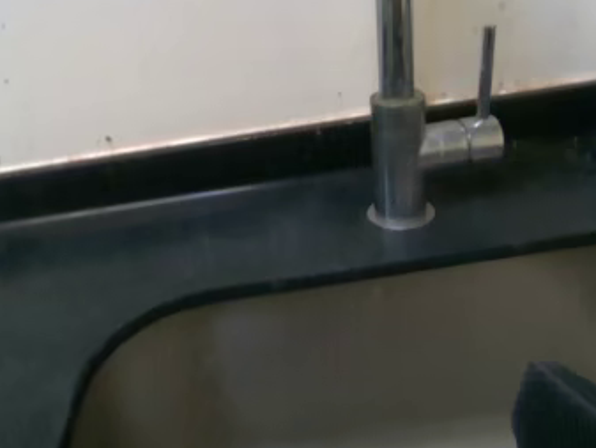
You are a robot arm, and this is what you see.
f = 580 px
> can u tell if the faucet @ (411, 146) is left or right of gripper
Easy: right.
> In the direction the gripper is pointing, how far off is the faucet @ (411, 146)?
Around 0.298 m forward.
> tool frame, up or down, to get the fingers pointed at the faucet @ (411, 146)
Move down.
